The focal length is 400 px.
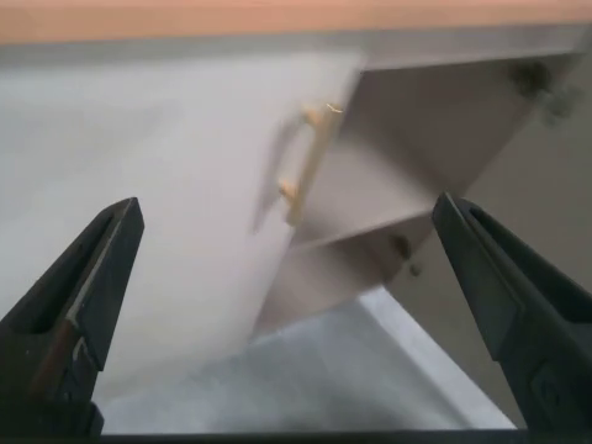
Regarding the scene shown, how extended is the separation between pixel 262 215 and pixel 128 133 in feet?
0.616

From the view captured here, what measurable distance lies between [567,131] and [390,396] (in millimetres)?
646

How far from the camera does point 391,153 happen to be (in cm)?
81.7

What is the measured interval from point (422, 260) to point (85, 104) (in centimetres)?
75.5

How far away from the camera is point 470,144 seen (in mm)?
706

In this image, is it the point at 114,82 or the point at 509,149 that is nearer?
the point at 114,82

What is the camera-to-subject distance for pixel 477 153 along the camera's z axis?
69.9cm

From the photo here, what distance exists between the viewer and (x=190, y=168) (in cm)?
29.8

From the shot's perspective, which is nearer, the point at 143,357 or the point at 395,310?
the point at 143,357

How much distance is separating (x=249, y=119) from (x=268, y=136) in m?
0.030

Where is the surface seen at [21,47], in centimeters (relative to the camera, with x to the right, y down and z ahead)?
(-12.7, -8.1, 17.5)

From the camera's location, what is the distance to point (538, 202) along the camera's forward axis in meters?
0.650

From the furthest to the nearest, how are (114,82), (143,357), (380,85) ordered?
(380,85)
(143,357)
(114,82)

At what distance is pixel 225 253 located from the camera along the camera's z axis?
0.437 m

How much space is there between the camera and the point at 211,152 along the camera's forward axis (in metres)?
0.297

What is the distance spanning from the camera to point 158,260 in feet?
1.238

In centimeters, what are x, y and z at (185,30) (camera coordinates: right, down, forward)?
(-5.7, -9.8, 20.2)

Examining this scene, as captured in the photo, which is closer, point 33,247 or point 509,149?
point 33,247

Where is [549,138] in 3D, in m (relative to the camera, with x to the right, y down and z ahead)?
(0.360, -0.119, 0.607)

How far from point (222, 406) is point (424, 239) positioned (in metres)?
0.535

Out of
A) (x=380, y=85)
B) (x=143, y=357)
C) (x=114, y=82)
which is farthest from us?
(x=380, y=85)

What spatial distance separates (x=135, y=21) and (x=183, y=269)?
0.909 feet

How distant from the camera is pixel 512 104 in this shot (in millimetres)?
631
